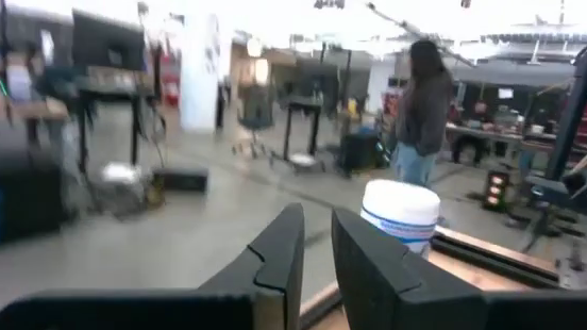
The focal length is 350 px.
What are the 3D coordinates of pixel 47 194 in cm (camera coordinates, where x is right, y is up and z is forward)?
(-145.5, -17.3, 198.9)

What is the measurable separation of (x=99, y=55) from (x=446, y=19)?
4.007 meters

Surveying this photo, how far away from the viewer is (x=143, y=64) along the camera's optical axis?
3.305 meters

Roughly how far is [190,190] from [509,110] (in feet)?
12.590

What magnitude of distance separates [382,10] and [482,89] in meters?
1.621

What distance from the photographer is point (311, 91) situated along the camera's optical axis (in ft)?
11.780

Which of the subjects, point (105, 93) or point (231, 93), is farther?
point (231, 93)

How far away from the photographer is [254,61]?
453.6 cm

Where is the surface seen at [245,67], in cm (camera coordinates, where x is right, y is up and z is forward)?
(-64.7, 130.1, 455.9)

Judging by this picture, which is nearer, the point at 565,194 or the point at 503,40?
the point at 565,194

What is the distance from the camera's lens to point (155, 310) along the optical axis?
35mm

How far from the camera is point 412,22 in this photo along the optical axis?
4402 millimetres

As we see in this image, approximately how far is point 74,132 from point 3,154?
64.7cm

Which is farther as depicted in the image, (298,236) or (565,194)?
(565,194)

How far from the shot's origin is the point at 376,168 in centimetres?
394.7

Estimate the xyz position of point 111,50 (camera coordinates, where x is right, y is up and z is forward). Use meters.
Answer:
(-1.607, 1.008, 2.960)

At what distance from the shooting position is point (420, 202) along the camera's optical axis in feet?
1.415

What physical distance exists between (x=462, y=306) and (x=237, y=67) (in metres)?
4.767

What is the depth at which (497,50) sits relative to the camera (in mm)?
4294

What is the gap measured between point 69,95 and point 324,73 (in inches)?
91.15

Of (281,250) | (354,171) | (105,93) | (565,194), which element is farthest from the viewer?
(354,171)

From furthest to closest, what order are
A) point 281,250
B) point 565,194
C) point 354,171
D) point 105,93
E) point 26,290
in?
1. point 354,171
2. point 105,93
3. point 26,290
4. point 565,194
5. point 281,250

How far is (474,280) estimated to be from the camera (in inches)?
24.46
